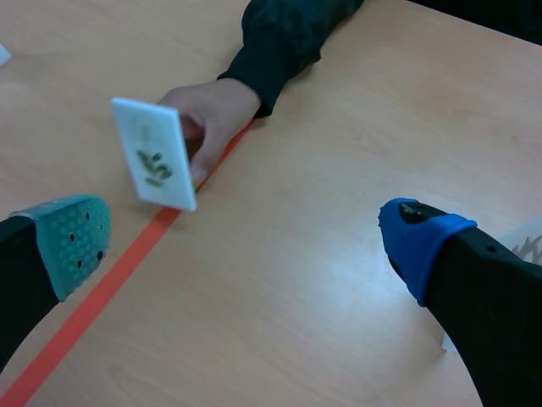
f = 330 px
Could you tell me how far apart the spot at x=412, y=80 and the spot at x=30, y=145 really are? Reply in plain English.

It comes to 47.8 centimetres.

Depth-wise, how much farther is the spot at x=229, y=119 than the spot at x=434, y=275? Reply in plain English.

23.9 centimetres behind.

The spot at x=272, y=66 farther than the spot at x=456, y=226 by? Reply in plain English.

Roughly 28.0 centimetres.

I need to know which is nearer the camera, the spot at x=412, y=80 or the spot at x=30, y=145. Reply in plain English.

The closer one is the spot at x=30, y=145.

Compute the depth of the spot at x=187, y=193 in camera coordinates. Reply in plain English.

The spot at x=187, y=193 sits about 29.8 centimetres away.

